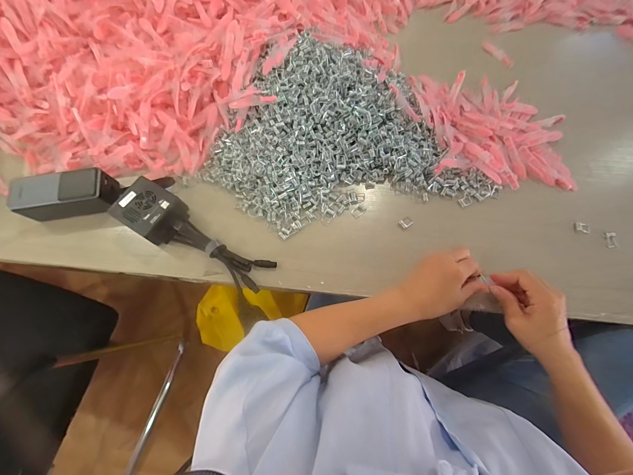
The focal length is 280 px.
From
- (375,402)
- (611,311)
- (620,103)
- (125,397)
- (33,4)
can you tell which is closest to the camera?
(375,402)

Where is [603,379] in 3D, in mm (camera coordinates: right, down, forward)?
(397, 196, 390)

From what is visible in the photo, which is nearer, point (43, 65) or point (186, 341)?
point (43, 65)

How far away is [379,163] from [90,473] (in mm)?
1318

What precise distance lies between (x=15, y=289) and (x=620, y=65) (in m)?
1.303

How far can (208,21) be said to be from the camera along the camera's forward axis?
0.490 meters

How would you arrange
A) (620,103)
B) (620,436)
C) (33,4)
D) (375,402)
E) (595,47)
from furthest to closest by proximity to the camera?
(595,47) → (620,103) → (33,4) → (620,436) → (375,402)

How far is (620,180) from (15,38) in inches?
39.07

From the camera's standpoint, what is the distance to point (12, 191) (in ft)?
1.347

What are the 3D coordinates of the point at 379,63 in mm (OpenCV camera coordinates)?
(120, -331, 535)

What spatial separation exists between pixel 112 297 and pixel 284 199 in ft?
3.406

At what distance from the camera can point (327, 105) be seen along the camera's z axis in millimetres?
455

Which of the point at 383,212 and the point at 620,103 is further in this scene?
the point at 620,103

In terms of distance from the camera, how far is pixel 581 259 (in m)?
0.422

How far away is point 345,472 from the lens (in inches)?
7.21

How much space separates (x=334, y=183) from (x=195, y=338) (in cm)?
90.3

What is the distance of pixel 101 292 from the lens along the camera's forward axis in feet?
3.665

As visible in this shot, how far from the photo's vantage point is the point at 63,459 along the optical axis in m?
0.894

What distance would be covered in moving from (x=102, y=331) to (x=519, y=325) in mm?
873

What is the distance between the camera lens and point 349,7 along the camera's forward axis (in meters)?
0.579

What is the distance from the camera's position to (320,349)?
33.0 centimetres

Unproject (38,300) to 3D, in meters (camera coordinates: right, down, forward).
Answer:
(-0.616, 0.140, 0.625)

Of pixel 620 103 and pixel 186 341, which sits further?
pixel 186 341
